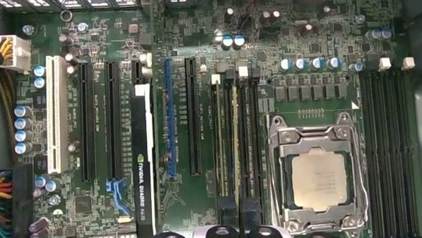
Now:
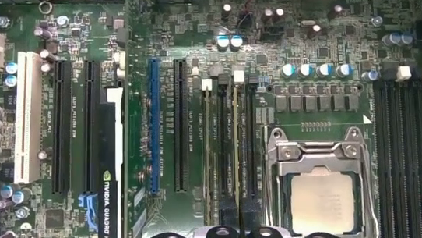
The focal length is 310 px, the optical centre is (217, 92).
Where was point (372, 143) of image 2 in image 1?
[360, 125]
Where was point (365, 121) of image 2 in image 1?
[353, 107]
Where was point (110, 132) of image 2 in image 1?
[141, 121]
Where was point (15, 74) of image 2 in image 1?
[44, 76]
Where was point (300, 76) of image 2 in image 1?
[295, 70]
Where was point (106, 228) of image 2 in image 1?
[141, 201]
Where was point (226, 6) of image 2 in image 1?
[229, 10]
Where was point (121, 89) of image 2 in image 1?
[148, 84]
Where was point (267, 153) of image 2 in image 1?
[269, 138]
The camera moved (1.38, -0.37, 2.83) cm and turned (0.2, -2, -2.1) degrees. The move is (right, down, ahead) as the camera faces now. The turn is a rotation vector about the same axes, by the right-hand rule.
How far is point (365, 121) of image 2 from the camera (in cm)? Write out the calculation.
Same point in image 1: (353, 107)
Lens distortion: small
With the camera's turn undone = (353, 107) rotated by (-0.2, 2, 2.1) degrees = (365, 114)
Disparity in y = 114 − 121 = -7 px, too small to triangulate
Depth ≈ 22.1 cm
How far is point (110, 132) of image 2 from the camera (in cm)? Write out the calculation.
Same point in image 1: (141, 121)
Lens distortion: small
With the camera's turn undone = (141, 121) rotated by (-0.2, 2, 2.1) degrees = (151, 119)
Disparity in x = 151 − 110 = 41 px
Pixels from centre = 151 − 217 = -66 px
Depth = (focal length × move right − pixels from centre × move ahead) / disparity = (310 × 1.38 − (-66) × 2.83) / 41 = (427.8 − (-186.78)) / 41 = 614.58 / 41 = 15.0 cm
